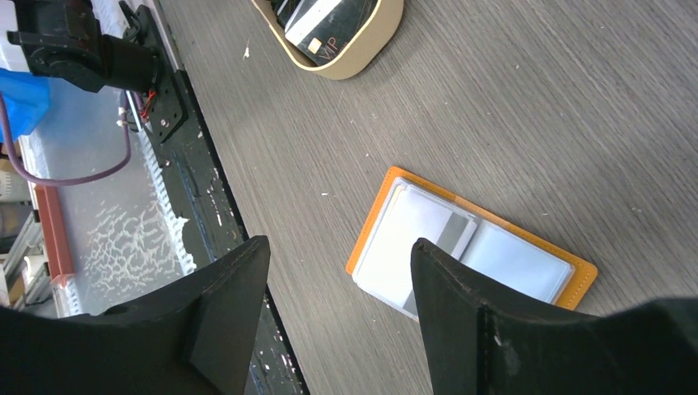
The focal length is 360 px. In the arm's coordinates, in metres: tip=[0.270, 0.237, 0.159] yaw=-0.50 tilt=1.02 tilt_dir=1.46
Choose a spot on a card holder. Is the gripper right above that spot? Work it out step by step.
Card holder: pixel (417, 210)
Where the gripper would land: (435, 231)
Error right in the picture: about -0.013 m
Error up in the picture: about 0.016 m
Picture right, in the arm's axes = (cos(yaw), sin(yaw)) = (cos(-0.50), sin(-0.50)) = (0.878, -0.479)
Picture up, in the arm's axes = (-sin(yaw), cos(yaw)) = (0.479, 0.878)
Move = error right * picture right + error up * picture up = -0.013 * (0.878, -0.479) + 0.016 * (0.479, 0.878) = (-0.004, 0.020) m
Target = tip + move = (0.270, 0.237) + (-0.004, 0.020) = (0.266, 0.257) m
Length of the move = sqrt((-0.004)^2 + 0.020^2) = 0.02040 m
Lined up (within 0.02 m)? 0.02040 >= 0.02, so no
